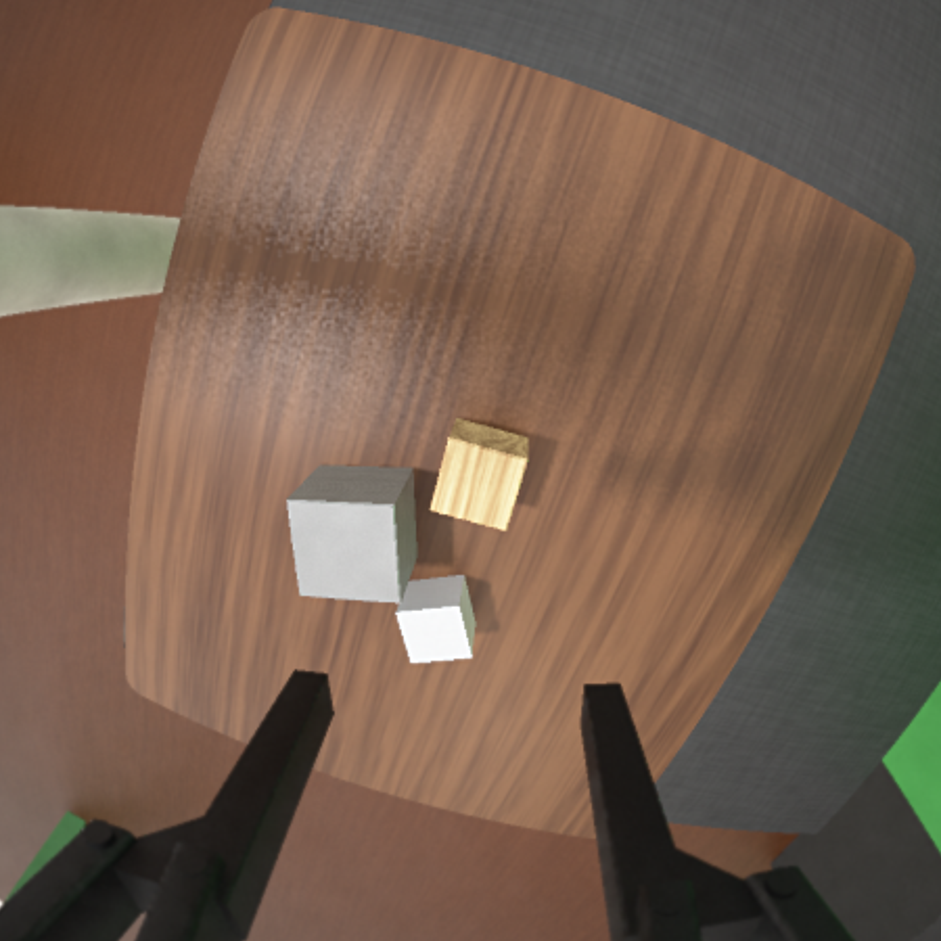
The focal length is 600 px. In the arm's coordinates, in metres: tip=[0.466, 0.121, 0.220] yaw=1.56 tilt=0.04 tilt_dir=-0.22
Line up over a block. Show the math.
Block: at (479, 473)
Going straight down, the gripper lands at: (489, 467)
Gap right in the picture ≈ -0.003 m
Gap up in the picture ≈ -0.003 m
Picture right, in the arm's axes = (cos(yaw), sin(yaw)) = (cos(1.56), sin(1.56)) = (0.011, 1.000)
Picture up, in the arm's axes = (-sin(yaw), cos(yaw)) = (-1.000, 0.011)
Move = gap right * picture right + gap up * picture up = -0.003 * (0.011, 1.000) + (-0.003) * (-1.000, 0.011) = (0.003, -0.003) m
Goal = tip + move = (0.466, 0.121) + (0.003, -0.003) = (0.469, 0.118) m
Length of the move = sqrt(0.003^2 + (-0.003)^2) = 0.004 m
Already lined up (within 0.02 m)? 0.004 < 0.02, so yes
